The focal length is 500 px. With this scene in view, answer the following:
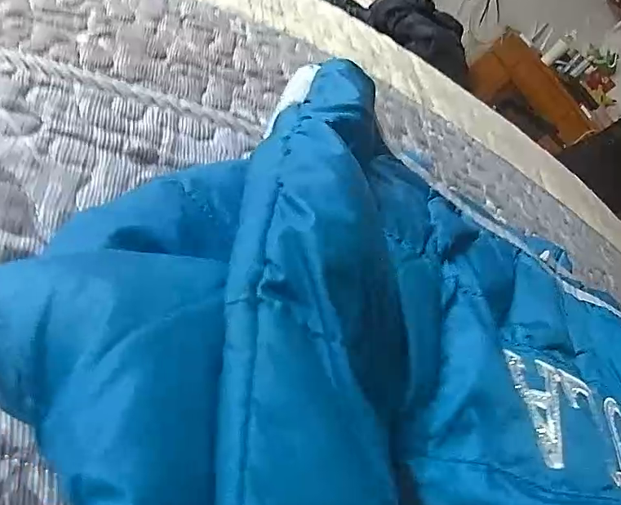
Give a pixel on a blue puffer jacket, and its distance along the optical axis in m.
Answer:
(321, 342), 0.121 m

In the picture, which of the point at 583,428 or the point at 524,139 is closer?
the point at 583,428

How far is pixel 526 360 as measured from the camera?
7.70 inches

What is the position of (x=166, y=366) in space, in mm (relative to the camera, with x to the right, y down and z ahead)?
(-30, 23, 101)

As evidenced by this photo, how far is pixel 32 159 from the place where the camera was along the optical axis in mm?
181

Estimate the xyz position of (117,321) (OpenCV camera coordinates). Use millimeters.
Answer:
(-42, 14, 105)

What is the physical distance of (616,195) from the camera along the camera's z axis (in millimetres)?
1773

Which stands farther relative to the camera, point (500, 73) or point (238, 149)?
point (500, 73)

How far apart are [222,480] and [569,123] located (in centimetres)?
250.8

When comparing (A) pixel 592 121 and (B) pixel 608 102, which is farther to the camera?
(B) pixel 608 102

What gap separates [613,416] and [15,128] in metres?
0.310

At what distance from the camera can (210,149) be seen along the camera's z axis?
0.245 m

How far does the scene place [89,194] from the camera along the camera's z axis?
0.186 m

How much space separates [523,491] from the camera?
14.7cm

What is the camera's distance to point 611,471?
18.1 centimetres

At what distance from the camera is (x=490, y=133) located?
575 mm

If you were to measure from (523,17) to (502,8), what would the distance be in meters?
0.154

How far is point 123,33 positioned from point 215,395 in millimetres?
260
